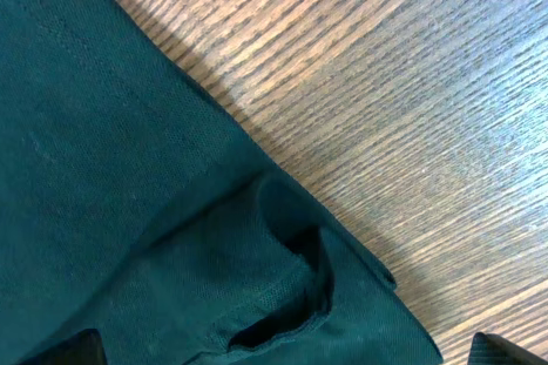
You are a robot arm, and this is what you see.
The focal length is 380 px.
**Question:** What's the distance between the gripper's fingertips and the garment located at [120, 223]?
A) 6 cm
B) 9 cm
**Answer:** B

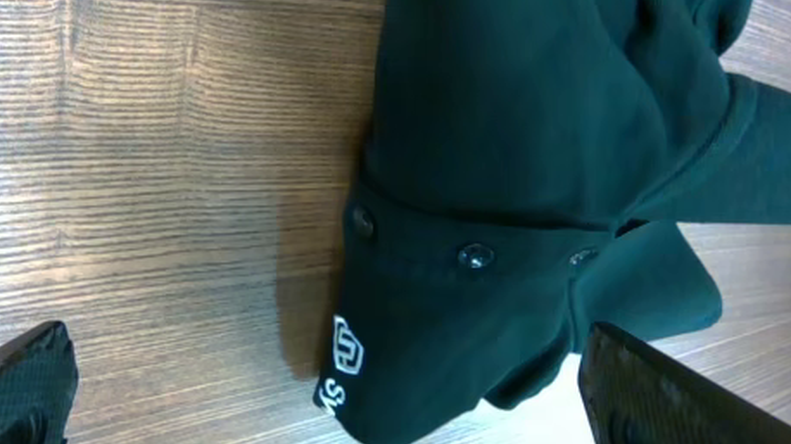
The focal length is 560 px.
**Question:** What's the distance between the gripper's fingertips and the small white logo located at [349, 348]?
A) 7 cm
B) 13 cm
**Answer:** B

